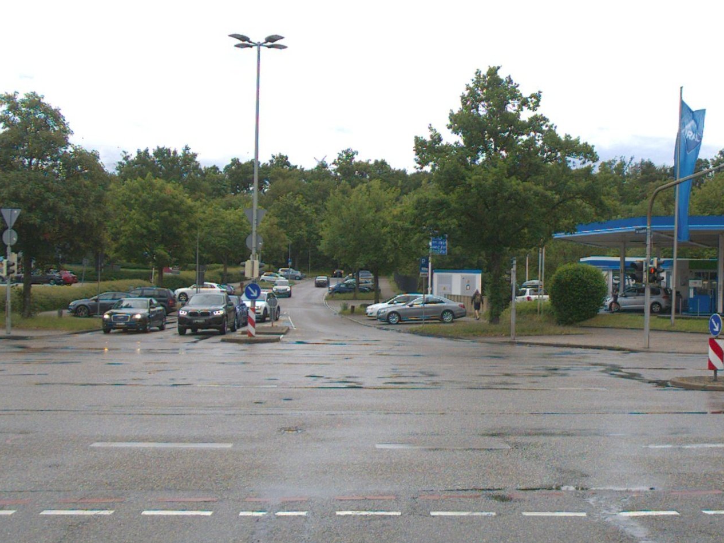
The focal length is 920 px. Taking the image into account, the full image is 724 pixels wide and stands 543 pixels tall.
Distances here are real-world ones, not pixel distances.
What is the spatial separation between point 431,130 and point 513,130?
149 inches

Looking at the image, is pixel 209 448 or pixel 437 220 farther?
pixel 437 220

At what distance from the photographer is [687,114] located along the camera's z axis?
40.0m

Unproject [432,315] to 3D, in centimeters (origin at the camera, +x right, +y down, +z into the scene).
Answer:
(394, 234, 5169)

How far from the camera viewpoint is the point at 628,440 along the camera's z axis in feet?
34.3

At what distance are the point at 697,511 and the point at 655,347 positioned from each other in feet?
84.1

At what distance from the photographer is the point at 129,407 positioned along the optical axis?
13399 millimetres

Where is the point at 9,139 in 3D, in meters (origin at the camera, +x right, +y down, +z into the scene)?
(-15.08, -5.38, 41.38)

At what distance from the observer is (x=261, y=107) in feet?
111

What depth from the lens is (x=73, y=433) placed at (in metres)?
10.8

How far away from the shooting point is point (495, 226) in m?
39.6

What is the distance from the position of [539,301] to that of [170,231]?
91.3 ft

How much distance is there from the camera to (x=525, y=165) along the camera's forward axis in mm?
39755

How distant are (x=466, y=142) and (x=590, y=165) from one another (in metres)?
5.90

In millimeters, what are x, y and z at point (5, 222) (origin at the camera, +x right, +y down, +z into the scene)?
(-14362, -1874, 38895)

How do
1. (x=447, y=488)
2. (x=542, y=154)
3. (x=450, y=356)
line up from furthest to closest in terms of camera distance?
1. (x=542, y=154)
2. (x=450, y=356)
3. (x=447, y=488)

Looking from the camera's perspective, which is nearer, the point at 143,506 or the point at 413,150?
the point at 143,506

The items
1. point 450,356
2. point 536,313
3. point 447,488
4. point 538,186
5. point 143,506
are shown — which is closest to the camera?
point 143,506

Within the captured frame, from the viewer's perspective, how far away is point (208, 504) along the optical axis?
7301 mm

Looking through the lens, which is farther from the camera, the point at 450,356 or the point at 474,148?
the point at 474,148

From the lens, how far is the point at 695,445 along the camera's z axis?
33.0 ft

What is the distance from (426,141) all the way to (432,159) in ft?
3.43

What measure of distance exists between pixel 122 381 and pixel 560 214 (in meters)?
28.0
